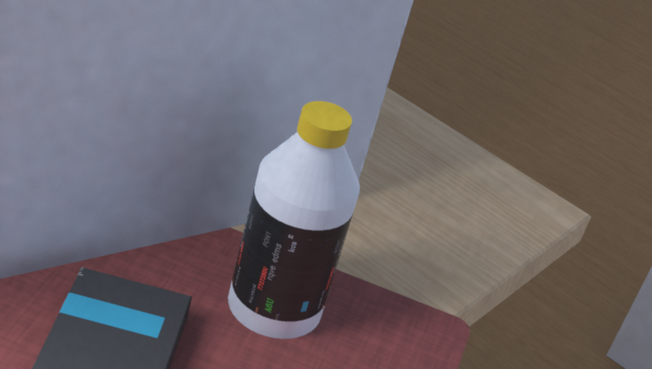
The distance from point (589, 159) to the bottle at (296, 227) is 1.82m.
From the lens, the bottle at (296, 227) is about 0.70m away.
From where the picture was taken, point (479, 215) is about 0.91m away.
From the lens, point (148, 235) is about 0.79m away.
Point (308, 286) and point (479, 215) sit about 0.23m from each other.
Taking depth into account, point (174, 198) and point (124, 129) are 0.08m apart.
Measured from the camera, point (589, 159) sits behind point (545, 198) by 1.48m.
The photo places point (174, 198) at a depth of 0.78m.
